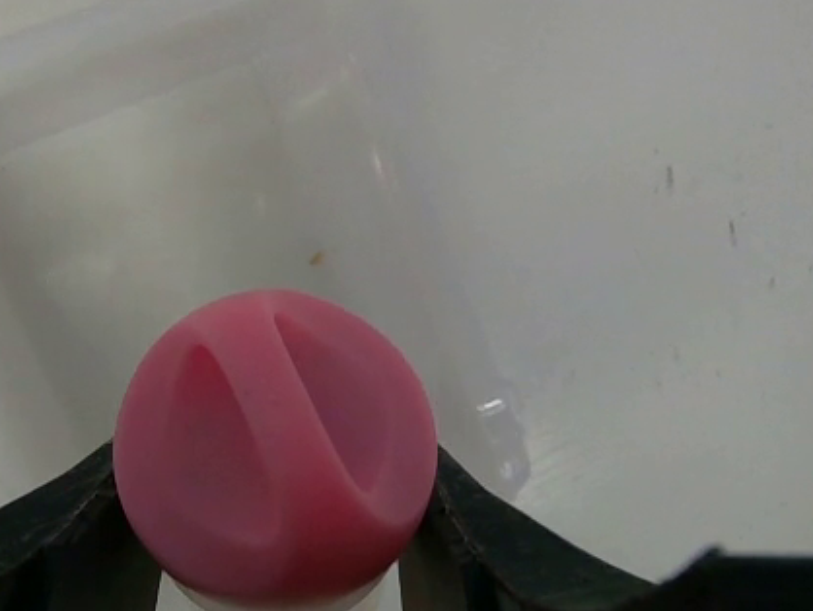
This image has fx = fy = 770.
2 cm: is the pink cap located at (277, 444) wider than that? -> yes
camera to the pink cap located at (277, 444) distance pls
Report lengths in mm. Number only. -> 89
